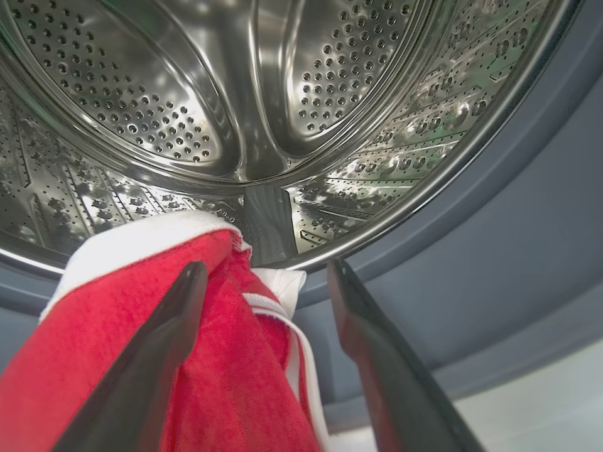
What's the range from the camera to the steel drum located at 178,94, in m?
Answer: 0.358 m
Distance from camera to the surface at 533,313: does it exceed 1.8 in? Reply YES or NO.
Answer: YES
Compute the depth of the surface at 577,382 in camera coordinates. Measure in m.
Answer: 0.126 m
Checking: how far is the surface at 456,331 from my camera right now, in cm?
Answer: 11.2 cm
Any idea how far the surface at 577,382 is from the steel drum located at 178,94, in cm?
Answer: 41.3 cm
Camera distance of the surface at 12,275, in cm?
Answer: 14.9 cm
